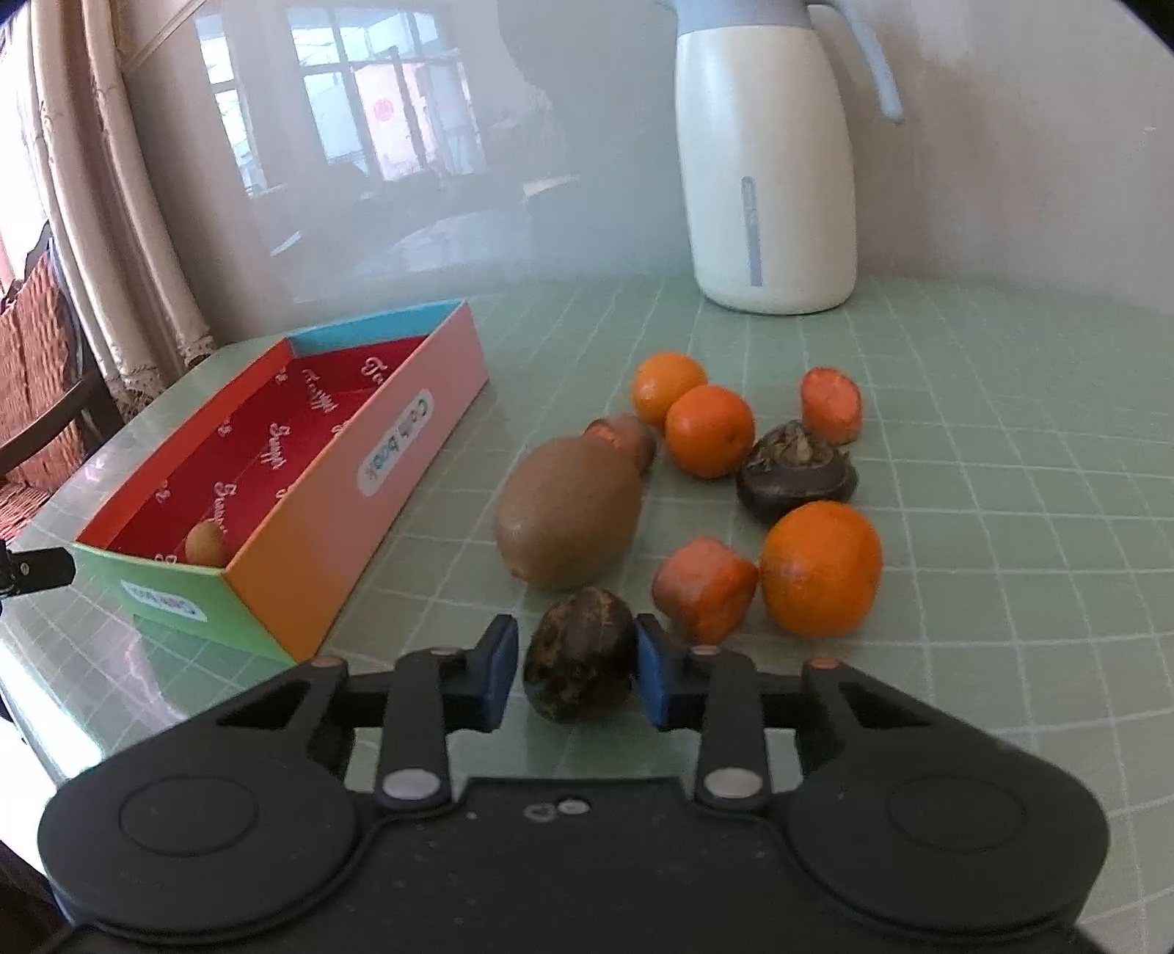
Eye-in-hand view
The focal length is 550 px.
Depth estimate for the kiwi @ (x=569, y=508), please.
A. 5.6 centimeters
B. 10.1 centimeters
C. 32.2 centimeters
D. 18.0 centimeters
D. 18.0 centimeters
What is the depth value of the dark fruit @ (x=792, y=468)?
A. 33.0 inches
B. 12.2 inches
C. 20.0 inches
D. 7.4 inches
D. 7.4 inches
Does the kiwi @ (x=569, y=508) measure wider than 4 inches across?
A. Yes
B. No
B. No
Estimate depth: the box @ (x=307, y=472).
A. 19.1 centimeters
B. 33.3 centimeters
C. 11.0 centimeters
A. 19.1 centimeters
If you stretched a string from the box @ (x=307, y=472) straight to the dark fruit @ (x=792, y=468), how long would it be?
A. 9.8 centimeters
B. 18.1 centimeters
B. 18.1 centimeters
